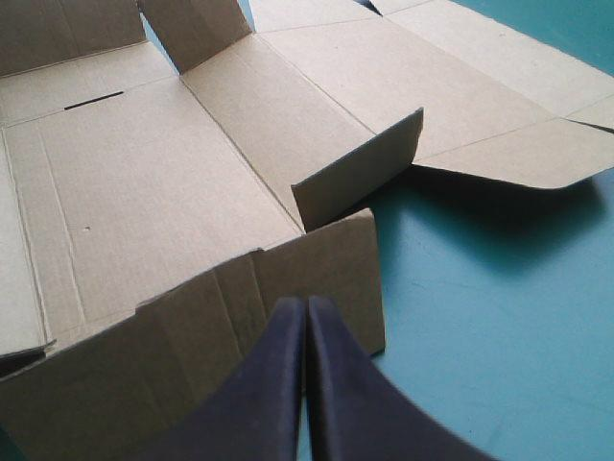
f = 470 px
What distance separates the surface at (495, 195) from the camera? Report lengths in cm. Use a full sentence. The range from the camera to the surface at (495, 195) is 36.4 centimeters.
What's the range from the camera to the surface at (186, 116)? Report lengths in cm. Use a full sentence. In this image, the depth of the surface at (186, 116) is roughly 48.1 centimeters.
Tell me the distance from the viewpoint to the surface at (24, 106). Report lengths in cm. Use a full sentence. The range from the camera to the surface at (24, 106) is 51.2 centimeters.
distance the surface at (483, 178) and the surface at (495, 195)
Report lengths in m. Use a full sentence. The segment joining the surface at (483, 178) and the surface at (495, 195) has a length of 0.023 meters.
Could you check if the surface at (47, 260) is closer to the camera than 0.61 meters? yes
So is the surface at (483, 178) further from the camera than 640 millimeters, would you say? no
